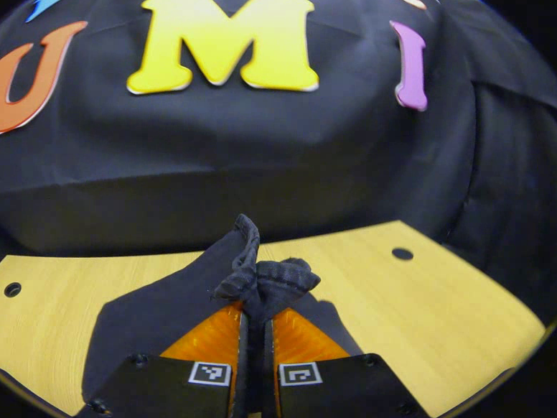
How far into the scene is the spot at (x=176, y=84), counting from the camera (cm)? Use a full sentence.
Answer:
In this image, the depth of the spot at (x=176, y=84) is roughly 29.7 centimetres.
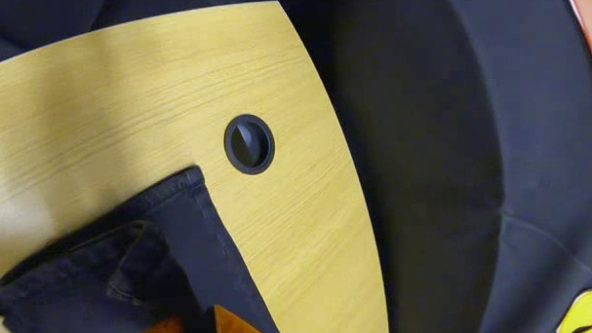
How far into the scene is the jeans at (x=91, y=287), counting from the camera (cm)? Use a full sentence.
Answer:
In this image, the depth of the jeans at (x=91, y=287) is roughly 14.8 centimetres.
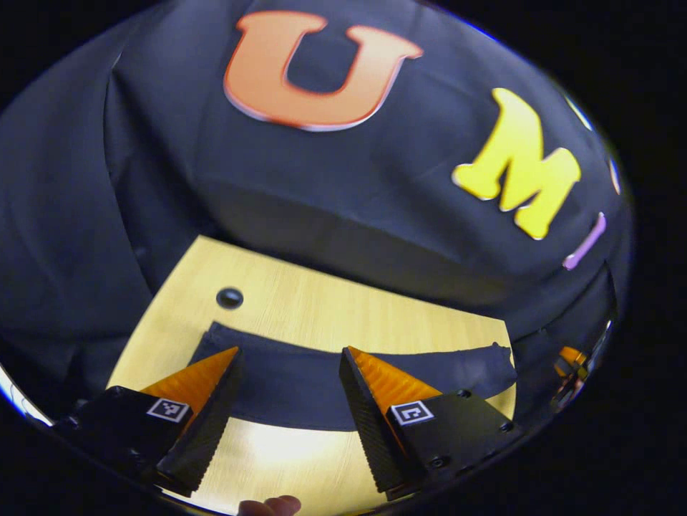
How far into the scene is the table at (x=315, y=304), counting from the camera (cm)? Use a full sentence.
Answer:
In this image, the depth of the table at (x=315, y=304) is roughly 45.9 centimetres.
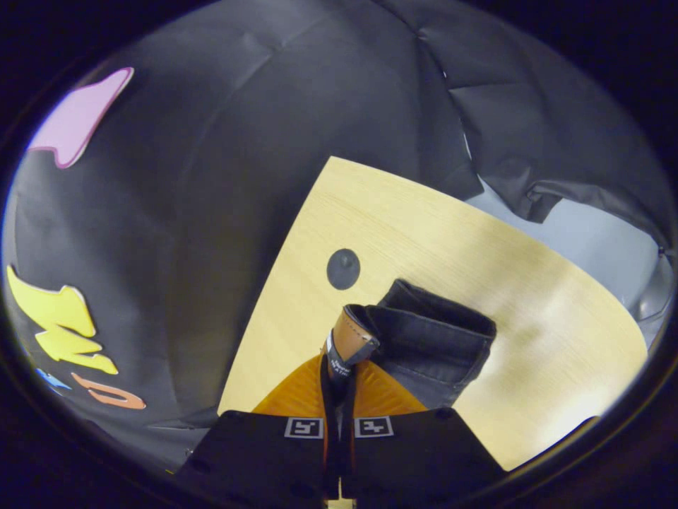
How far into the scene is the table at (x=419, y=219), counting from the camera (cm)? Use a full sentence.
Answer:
In this image, the depth of the table at (x=419, y=219) is roughly 23.8 centimetres.
